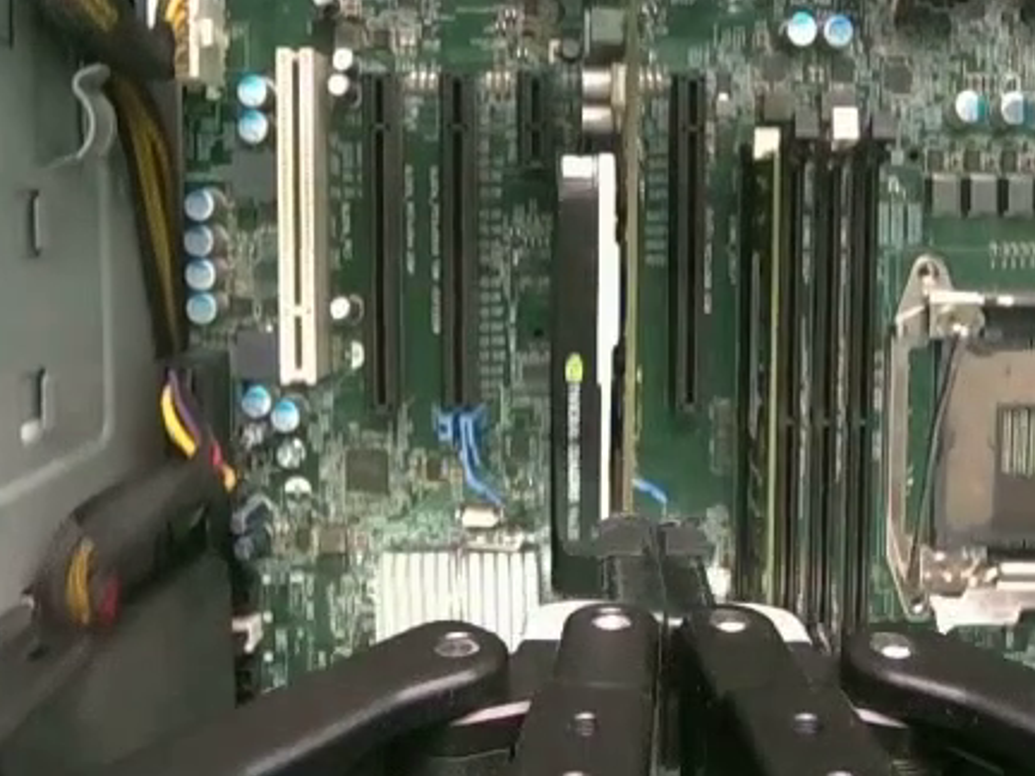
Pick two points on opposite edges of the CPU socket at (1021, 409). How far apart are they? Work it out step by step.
Actual span ≈ 8.8 cm
Edges: (1019, 617), (1023, 294)
Apparent span = √((1023 - 1019)² + (617 - 294)²) = 323 px
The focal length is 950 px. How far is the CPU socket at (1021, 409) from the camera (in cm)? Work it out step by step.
Depth = focal length · actual span / apparent span = 950 · 8.8 / 323 = 25.9 cm
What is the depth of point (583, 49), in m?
0.253
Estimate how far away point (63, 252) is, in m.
0.207
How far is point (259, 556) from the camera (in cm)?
25.7
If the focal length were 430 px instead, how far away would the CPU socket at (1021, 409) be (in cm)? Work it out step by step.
Depth = focal length · actual span / apparent span = 430 · 8.8 / 323 = 11.7 cm
